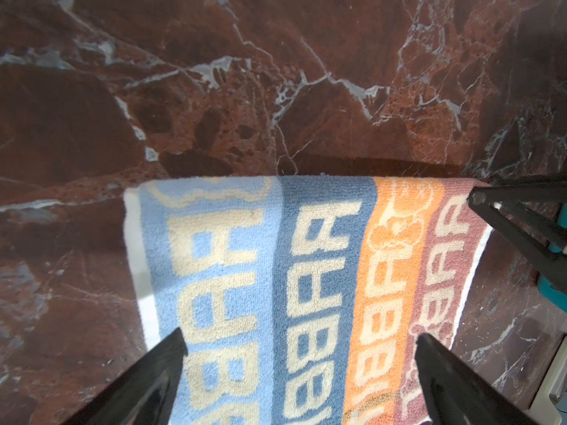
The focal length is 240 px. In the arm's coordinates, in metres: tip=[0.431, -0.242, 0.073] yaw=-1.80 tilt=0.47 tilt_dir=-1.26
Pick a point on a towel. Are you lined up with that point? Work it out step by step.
Towel: at (301, 273)
Spot straight below the gripper: (261, 285)
Error right in the image ≈ 0.025 m
Error up in the image ≈ 0.003 m
Image right, in the arm's axes = (cos(yaw), sin(yaw)) = (cos(-1.80), sin(-1.80)) = (-0.227, -0.974)
Image up, in the arm's axes = (-sin(yaw), cos(yaw)) = (0.974, -0.227)
Move = error right · image right + error up · image up = 0.025 · (-0.227, -0.974) + 0.003 · (0.974, -0.227) = (-0.003, -0.025) m
Target = tip + move = (0.431, -0.242) + (-0.003, -0.025) = (0.428, -0.267) m
Distance to move = √((-0.003)² + (-0.025)²) = 0.025 m
Lined up (within 0.02 m)? 0.025 ≥ 0.02, so no
